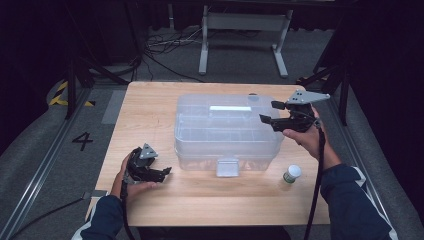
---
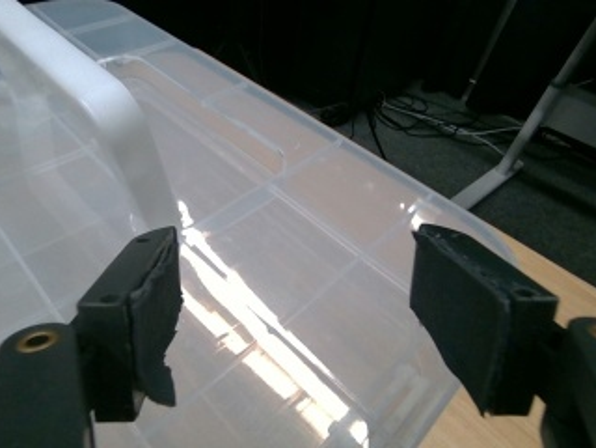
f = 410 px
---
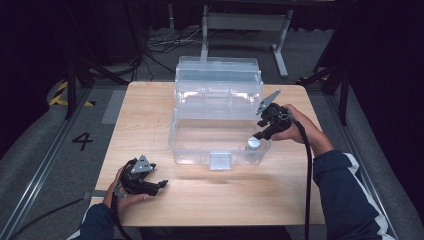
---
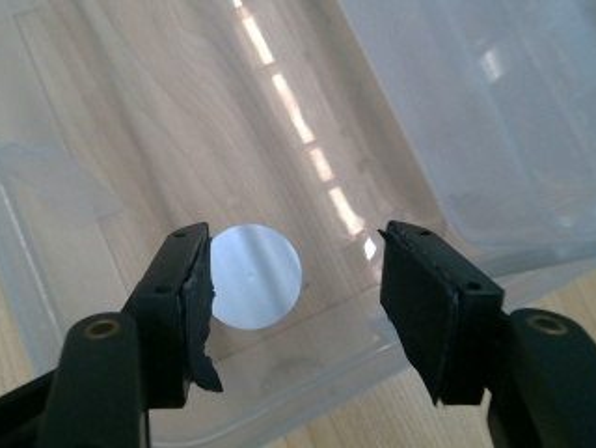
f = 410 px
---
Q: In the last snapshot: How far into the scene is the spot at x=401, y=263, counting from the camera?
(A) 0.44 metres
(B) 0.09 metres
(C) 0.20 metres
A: B
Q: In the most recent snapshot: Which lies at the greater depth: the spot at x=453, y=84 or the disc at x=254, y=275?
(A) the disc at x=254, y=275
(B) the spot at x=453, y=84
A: B
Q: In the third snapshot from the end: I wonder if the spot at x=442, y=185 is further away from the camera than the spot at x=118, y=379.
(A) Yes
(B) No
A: A
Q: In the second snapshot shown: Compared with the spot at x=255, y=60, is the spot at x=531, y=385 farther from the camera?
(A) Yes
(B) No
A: B
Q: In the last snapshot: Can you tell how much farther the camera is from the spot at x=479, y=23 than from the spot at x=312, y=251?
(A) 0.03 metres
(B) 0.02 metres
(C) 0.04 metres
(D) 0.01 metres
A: C
